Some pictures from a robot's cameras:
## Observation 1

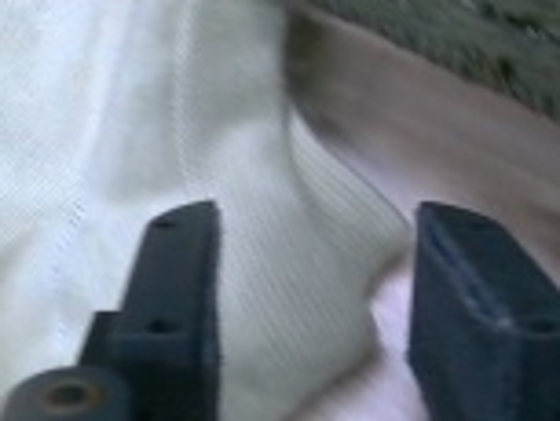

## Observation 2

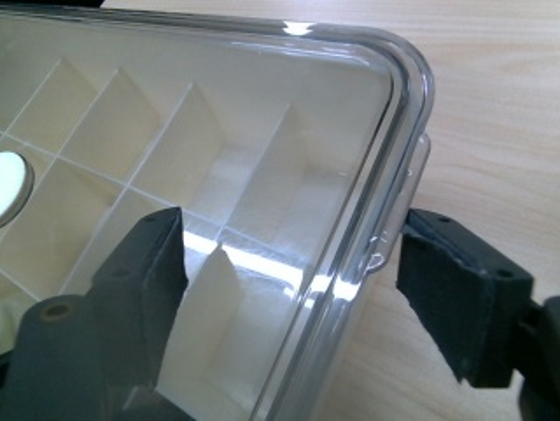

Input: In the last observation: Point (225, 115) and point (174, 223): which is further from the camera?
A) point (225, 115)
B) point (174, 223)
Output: A
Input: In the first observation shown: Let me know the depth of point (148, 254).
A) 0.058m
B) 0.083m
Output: B
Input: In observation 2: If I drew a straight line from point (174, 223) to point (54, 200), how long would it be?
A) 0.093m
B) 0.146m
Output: B
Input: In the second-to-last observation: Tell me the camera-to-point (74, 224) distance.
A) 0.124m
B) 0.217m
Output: A
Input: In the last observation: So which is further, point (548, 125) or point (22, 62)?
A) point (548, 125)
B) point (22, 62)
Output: B
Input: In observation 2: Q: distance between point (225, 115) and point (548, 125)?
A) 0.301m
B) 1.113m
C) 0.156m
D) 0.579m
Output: C
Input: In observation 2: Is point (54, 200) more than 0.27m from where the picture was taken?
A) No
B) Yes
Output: A
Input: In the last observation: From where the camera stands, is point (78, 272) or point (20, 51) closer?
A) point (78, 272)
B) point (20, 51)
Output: A
